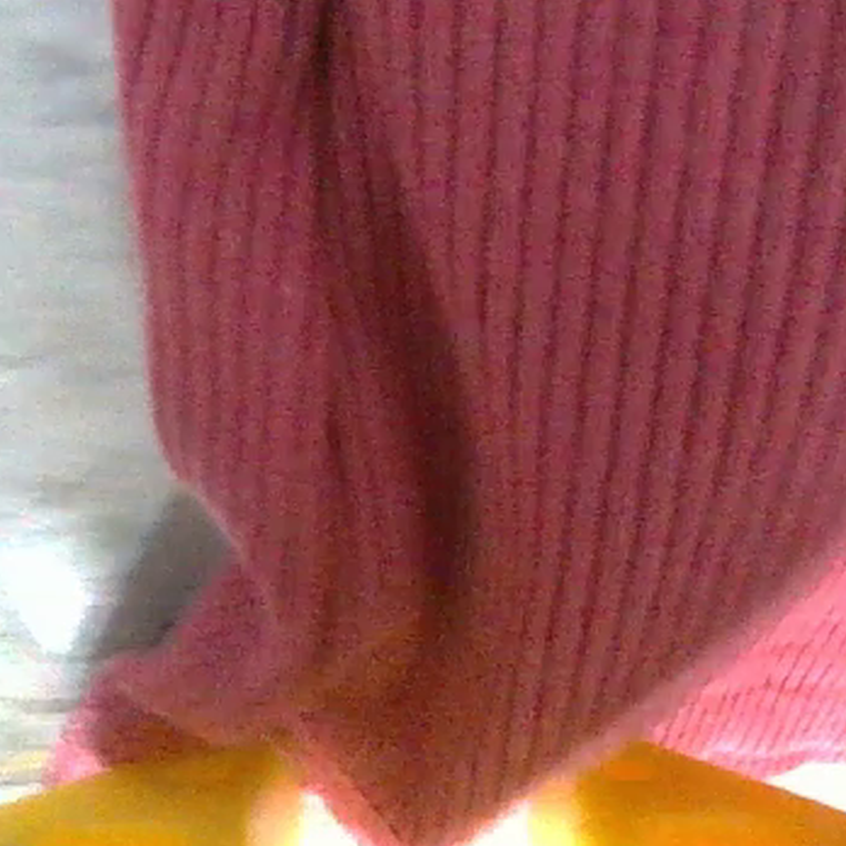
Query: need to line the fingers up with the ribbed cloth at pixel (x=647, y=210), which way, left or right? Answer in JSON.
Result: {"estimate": "right"}
